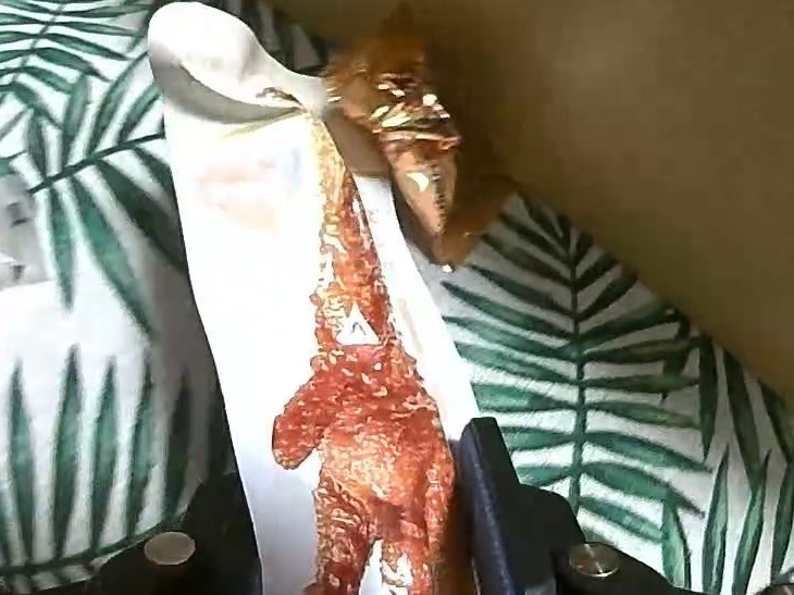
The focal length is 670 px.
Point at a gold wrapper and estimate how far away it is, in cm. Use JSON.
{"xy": [381, 77], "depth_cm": 15.2}
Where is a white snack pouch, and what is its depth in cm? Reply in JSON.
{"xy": [344, 382], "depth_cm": 10.9}
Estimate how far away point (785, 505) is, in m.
0.14
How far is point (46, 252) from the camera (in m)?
0.16
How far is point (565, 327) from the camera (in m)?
0.16
